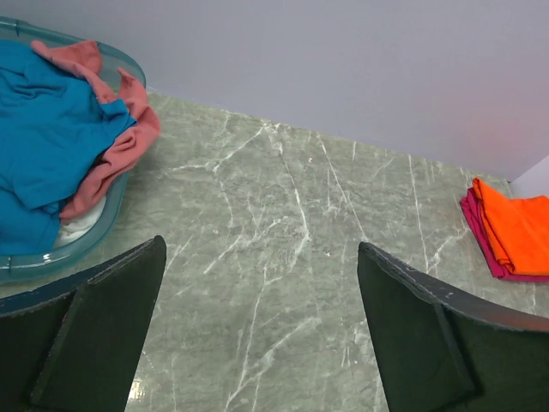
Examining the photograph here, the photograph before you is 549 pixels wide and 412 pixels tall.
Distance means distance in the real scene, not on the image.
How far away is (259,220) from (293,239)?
0.198 ft

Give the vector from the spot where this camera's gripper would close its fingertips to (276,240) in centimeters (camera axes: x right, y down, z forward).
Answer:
(1.1, 3.1, 35.5)

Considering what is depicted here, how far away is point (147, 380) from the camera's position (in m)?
0.344

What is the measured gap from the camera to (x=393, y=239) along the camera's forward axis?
59.6 centimetres

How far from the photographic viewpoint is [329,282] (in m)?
0.495

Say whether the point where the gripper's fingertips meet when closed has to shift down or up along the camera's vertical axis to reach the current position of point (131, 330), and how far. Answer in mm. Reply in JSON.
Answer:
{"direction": "down", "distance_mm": 25}

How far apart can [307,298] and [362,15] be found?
1.465 feet

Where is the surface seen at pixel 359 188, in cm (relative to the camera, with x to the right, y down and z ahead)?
(16.6, -3.8, 64.4)

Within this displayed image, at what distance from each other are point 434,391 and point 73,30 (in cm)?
63.6

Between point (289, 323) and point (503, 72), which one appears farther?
point (503, 72)

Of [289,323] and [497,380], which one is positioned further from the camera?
[289,323]

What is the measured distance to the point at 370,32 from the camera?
21.70 inches

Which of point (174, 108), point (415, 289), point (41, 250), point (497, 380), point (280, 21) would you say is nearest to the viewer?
point (497, 380)

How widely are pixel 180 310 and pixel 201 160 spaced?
0.804 ft

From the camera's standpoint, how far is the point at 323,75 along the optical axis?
0.606 meters

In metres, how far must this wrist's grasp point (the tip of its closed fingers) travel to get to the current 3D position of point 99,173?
0.280

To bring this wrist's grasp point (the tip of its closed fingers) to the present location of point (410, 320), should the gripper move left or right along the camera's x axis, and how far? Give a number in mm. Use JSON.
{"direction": "right", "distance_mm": 43}

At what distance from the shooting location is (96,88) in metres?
0.409

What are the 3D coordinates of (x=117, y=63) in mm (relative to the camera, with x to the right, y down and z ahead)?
(-230, -213, 492)

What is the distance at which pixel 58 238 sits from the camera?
0.360m

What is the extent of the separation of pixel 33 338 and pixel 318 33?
1.911 ft

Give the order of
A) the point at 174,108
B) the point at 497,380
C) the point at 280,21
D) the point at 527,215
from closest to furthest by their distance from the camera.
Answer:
1. the point at 497,380
2. the point at 280,21
3. the point at 174,108
4. the point at 527,215

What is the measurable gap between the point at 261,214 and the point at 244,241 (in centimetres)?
6.0

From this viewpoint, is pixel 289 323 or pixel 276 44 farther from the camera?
pixel 276 44

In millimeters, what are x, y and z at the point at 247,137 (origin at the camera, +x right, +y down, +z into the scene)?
(-47, -129, 614)

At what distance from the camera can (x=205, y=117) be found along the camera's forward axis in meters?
0.605

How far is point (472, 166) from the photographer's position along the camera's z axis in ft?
2.762
